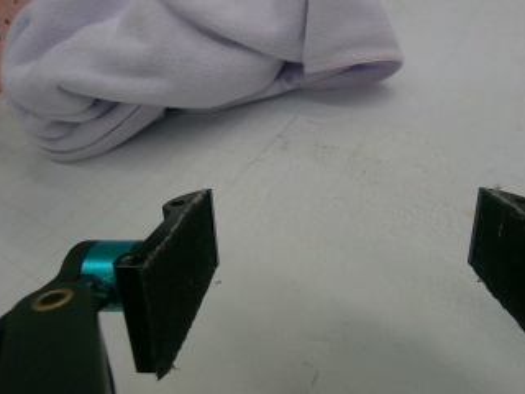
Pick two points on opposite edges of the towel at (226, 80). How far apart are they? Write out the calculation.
True size ≈ 24.4 cm
Endpoints: (2, 80), (379, 80)
Size in pixels = 379 − 2 = 377 px
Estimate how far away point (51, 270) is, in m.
0.179
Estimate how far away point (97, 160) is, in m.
0.247
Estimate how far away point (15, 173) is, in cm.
25.2
